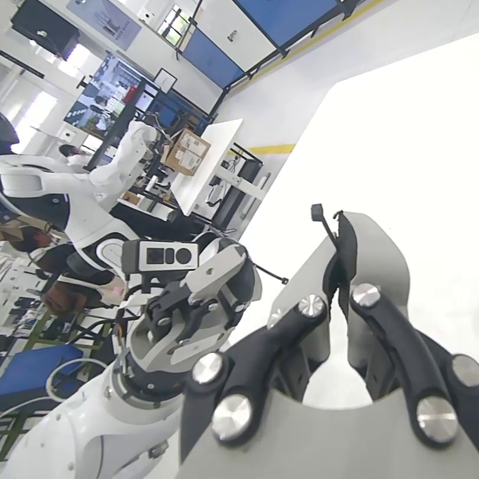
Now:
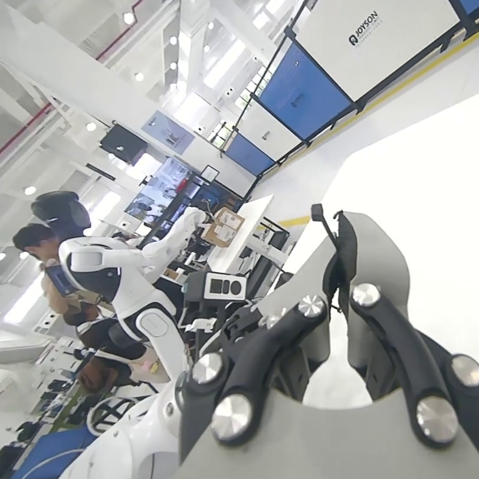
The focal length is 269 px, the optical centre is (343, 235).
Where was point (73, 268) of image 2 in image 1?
[6, 192]
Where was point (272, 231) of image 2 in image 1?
[243, 159]
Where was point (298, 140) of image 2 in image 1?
[272, 47]
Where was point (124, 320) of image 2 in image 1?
[82, 249]
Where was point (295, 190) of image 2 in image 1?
[270, 112]
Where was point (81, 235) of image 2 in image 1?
[9, 151]
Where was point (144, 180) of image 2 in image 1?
[82, 81]
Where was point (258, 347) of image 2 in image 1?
on the gripper
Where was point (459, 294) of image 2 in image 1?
[446, 284]
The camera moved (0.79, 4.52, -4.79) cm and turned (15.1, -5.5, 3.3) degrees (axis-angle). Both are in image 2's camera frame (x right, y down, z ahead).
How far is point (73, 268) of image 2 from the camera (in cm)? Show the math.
Same point in image 1: (6, 192)
Lens distortion: too large to triangulate
Depth ≈ 123.4 cm
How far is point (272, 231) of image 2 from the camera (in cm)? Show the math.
Same point in image 1: (243, 159)
Lens distortion: small
Corrected for the turn = (243, 159) rotated by (-15.1, 5.5, -3.3) degrees = (273, 238)
Parallax in y = 238 - 231 = 7 px, too small to triangulate
Depth ≈ 279.0 cm
